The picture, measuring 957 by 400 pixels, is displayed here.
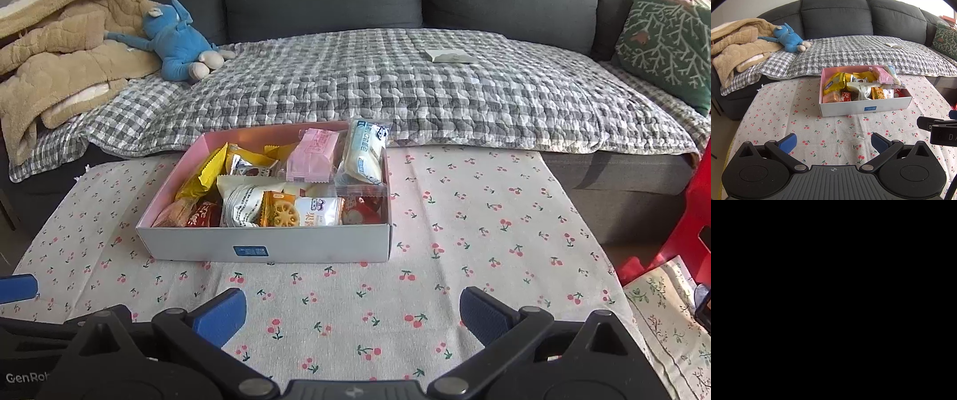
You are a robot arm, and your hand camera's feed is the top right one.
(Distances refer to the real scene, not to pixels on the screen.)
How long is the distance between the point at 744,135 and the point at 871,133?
36.1cm

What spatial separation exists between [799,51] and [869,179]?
2.357 ft

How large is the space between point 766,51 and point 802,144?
64.9 centimetres

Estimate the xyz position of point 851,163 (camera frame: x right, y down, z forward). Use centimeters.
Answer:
(3.4, 11.3, 20.3)

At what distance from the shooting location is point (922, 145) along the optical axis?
2.84 inches

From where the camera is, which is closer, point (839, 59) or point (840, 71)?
point (840, 71)

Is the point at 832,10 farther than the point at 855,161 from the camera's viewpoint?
Yes

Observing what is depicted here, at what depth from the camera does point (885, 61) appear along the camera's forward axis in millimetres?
415

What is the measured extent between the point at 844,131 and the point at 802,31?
855 mm

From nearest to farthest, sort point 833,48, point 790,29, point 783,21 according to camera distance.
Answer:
point 833,48
point 790,29
point 783,21

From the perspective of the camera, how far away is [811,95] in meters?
0.368

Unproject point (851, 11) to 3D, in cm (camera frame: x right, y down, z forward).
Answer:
(13.9, -74.5, 66.0)

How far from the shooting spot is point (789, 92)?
0.389 meters

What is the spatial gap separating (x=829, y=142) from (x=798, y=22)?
3.030 ft

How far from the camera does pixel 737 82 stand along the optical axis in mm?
475

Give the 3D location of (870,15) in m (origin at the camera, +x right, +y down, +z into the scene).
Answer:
(0.294, -0.747, 0.689)

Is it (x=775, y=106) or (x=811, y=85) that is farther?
(x=811, y=85)

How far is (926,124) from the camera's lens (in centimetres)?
11.3

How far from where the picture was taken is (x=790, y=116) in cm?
30.9

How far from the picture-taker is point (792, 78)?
0.441m

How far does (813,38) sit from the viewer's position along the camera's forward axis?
761mm

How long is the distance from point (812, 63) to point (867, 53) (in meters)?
0.237

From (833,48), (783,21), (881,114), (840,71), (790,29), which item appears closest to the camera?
(881,114)
